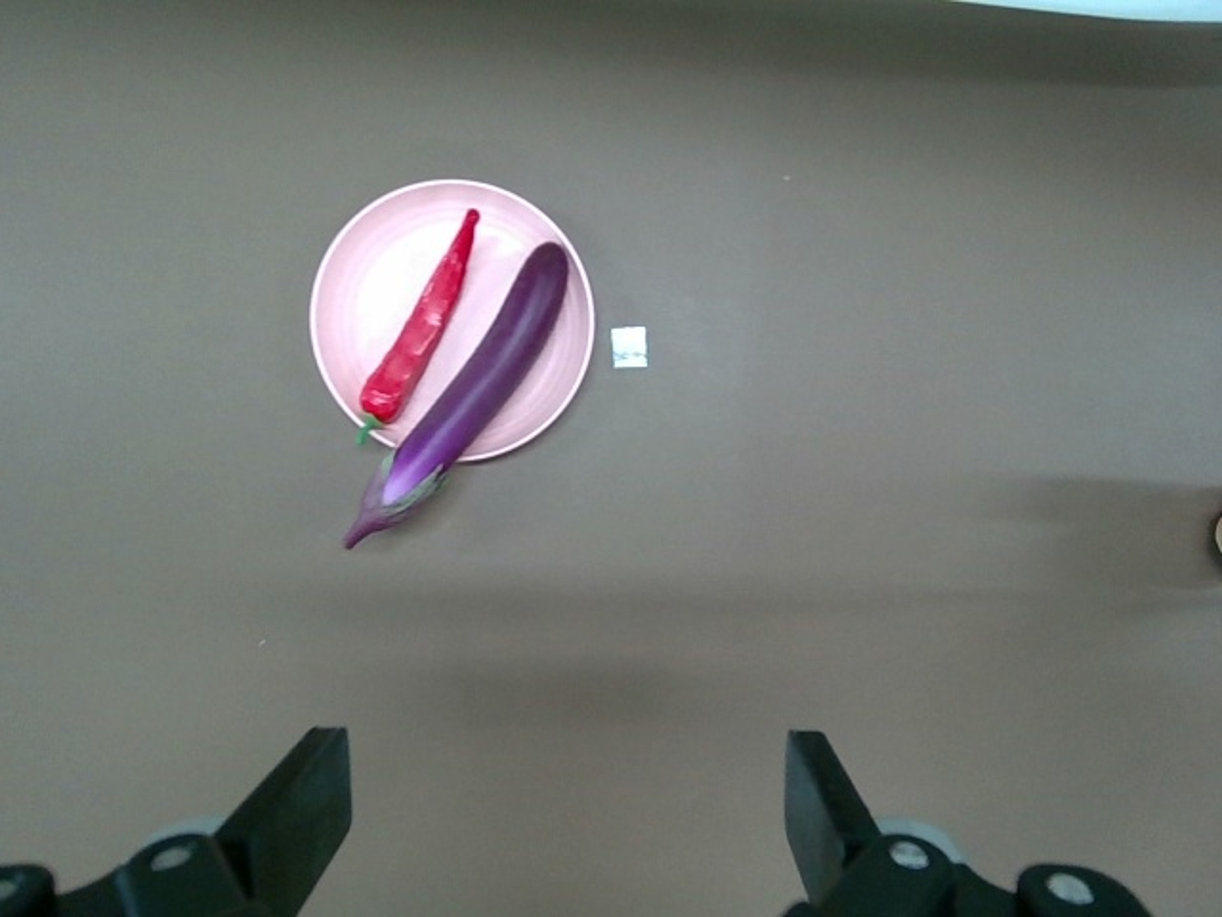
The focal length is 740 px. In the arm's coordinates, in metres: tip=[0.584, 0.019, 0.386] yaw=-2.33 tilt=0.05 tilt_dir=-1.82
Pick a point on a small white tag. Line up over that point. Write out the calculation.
Small white tag: at (631, 346)
Spot straight below the gripper: (579, 518)
Gap right in the picture: about 0.042 m
Gap up in the picture: about 0.128 m
Picture right, in the arm's axes = (cos(yaw), sin(yaw)) = (cos(-2.33), sin(-2.33)) = (-0.688, -0.725)
Picture up, in the arm's axes = (-sin(yaw), cos(yaw)) = (0.725, -0.688)
Move = gap right * picture right + gap up * picture up = 0.042 * (-0.688, -0.725) + 0.128 * (0.725, -0.688) = (0.064, -0.119) m
Goal = tip + move = (0.584, 0.019) + (0.064, -0.119) = (0.648, -0.100) m
Distance to move = sqrt(0.064^2 + (-0.119)^2) = 0.135 m
Lined up already (within 0.02 m)? 0.135 >= 0.02, so no
